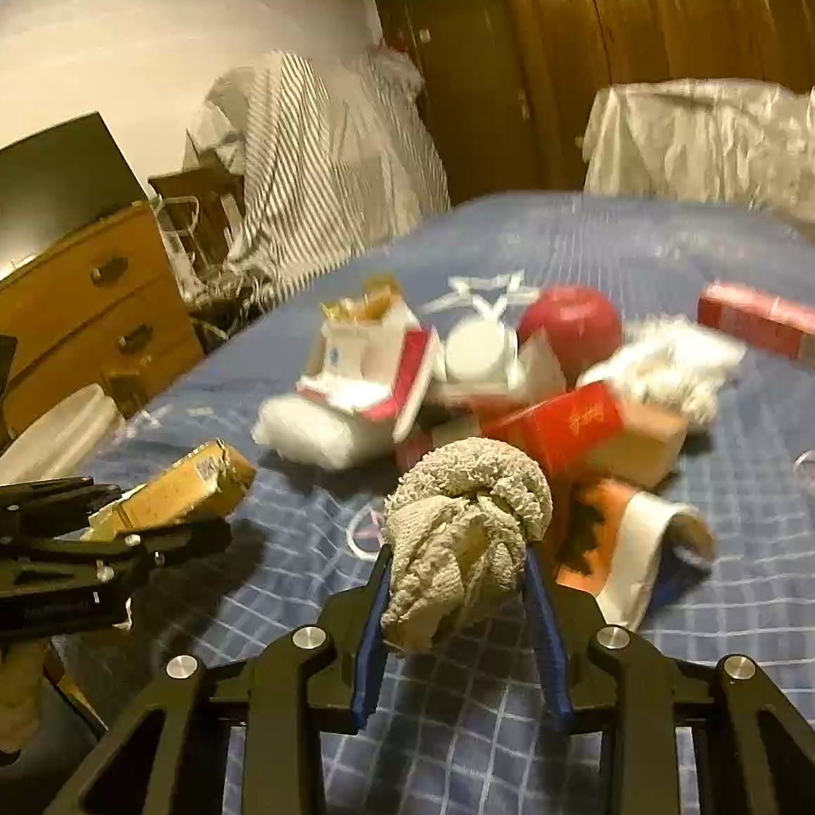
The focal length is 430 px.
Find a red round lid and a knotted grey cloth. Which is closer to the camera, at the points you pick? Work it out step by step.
Red round lid: at (571, 326), depth ~ 25.9 cm
Knotted grey cloth: at (462, 520), depth ~ 11.0 cm
Depths: 11.0 < 25.9
Closer to the camera: knotted grey cloth
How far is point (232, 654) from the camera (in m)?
0.153
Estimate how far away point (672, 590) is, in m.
0.148
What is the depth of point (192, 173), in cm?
106.9
